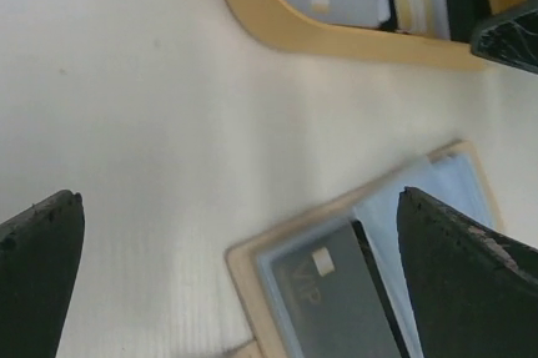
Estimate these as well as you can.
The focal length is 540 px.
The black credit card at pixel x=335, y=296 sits 122 millimeters from the gripper's fingertips.
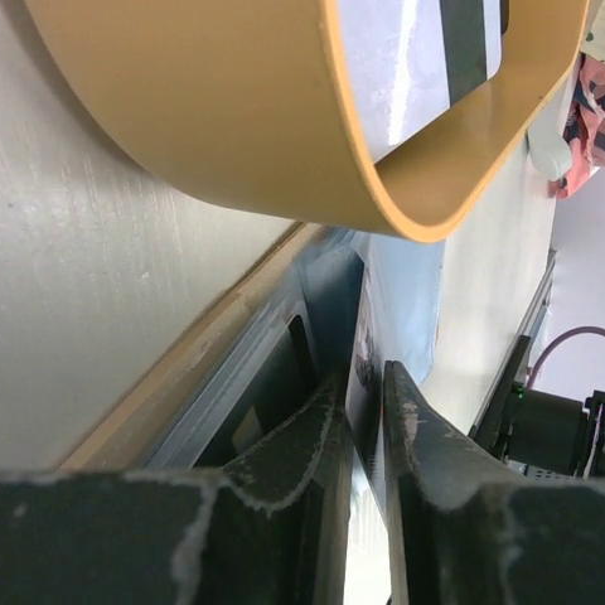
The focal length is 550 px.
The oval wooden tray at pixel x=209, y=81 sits 107 millimeters from the gripper's fingertips.
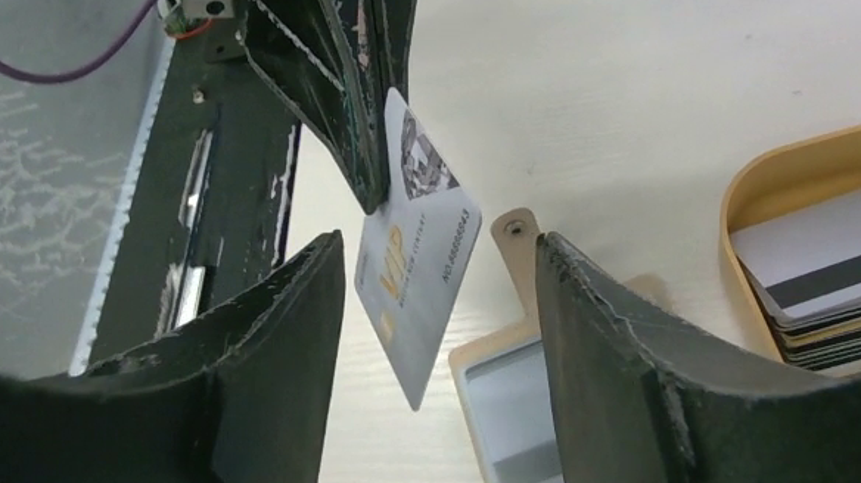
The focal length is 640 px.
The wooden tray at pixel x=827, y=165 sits 203 millimeters from the gripper's fingertips.
